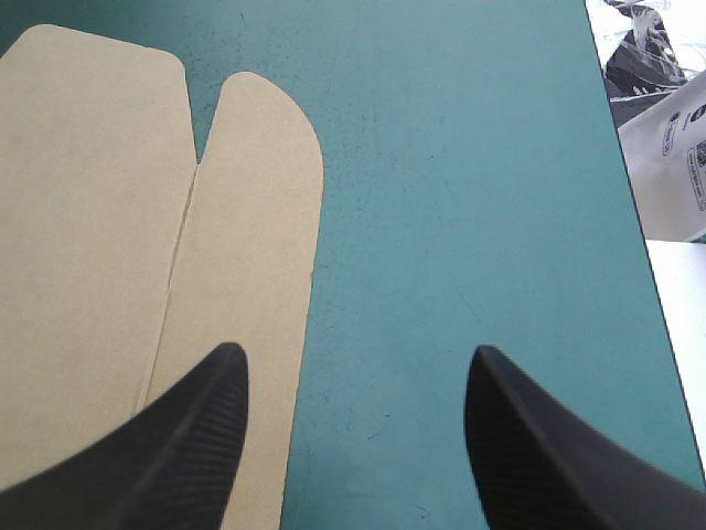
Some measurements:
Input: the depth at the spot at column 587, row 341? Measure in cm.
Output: In this image, the depth of the spot at column 587, row 341 is roughly 42.0 centimetres.
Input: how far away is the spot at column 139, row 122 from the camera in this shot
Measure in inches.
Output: The distance between the lens and the spot at column 139, row 122 is 17.4 inches.
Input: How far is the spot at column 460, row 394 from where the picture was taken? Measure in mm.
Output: The z-distance from the camera to the spot at column 460, row 394 is 387 millimetres.
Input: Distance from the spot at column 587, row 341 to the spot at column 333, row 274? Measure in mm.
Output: Straight-line distance, the spot at column 333, row 274 to the spot at column 587, row 341: 201 millimetres.
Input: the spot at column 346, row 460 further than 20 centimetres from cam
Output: yep
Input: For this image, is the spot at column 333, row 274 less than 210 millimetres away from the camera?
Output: nope
